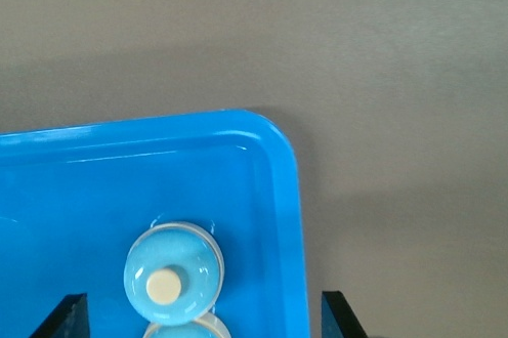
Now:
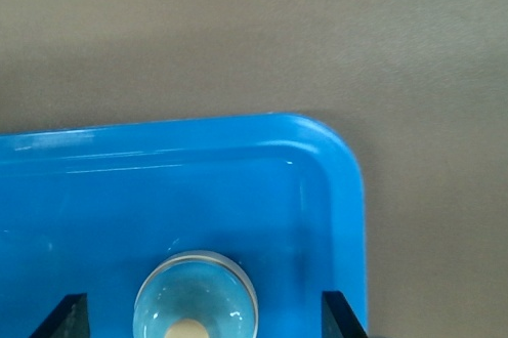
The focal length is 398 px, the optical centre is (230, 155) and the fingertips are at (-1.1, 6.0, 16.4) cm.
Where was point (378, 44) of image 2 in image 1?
[311, 53]
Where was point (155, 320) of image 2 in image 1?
[140, 273]
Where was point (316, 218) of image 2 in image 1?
[265, 194]
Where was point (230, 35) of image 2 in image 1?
[195, 49]
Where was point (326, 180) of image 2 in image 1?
[267, 162]
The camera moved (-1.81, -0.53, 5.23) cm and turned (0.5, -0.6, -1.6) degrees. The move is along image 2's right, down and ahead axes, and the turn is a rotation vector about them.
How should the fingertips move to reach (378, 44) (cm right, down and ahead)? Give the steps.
In image 1: (311, 53)
Lens distortion: small
Corrected for the turn = (311, 53) rotated by (-0.5, 0.6, 1.6) degrees = (318, 59)
Disparity in x = 318 - 378 = -60 px
Pixels from centre = 318 - 230 = 88 px
Depth = (focal length · move right - pixels from centre · move ahead) / disparity = (398 · (-1.81) - 88 · 5.23) / (-60) = (-720.38 - 460.24) / (-60) = -1180.62 / (-60) = 19.7 cm
Right of the camera = (x - centre x) · depth / focal length = (378 - 230) · 19.7 / 398 = 7.3 cm
Down from the camera = (y - centre y) · depth / focal length = (44 - 155) · 19.7 / 398 = -5.5 cm
Offset = (right, down, depth) - fingertips = (7.3, -5.5, 19.7) - (-1.1, 6.0, 16.4) = (8.4, -11.5, 3.3) cm
If I closed now, would that point be between the fingertips? no
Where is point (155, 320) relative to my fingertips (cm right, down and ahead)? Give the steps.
In image 1: (140, 273)
Lens distortion: small
Corrected for the turn = (140, 273) rotated by (-0.5, 0.6, 1.6) degrees = (141, 274)
Disparity in y = 274 - 320 = -46 px
Pixels from centre = 274 - 155 = 119 px
Depth = (focal length · move down - pixels from centre · move ahead) / disparity = (398 · (-0.53) - 119 · 5.23) / (-46) = (-210.94 - 622.37) / (-46) = -833.31 / (-46) = 18.1 cm
Right of the camera = (x - centre x) · depth / focal length = (155 - 230) · 18.1 / 398 = -3.4 cm
Down from the camera = (y - centre y) · depth / focal length = (320 - 155) · 18.1 / 398 = 7.5 cm
Offset = (right, down, depth) - fingertips = (-3.4, 7.5, 18.1) - (-1.1, 6.0, 16.4) = (-2.3, 1.5, 1.7) cm
If I closed now, would that point be between the fingertips? no
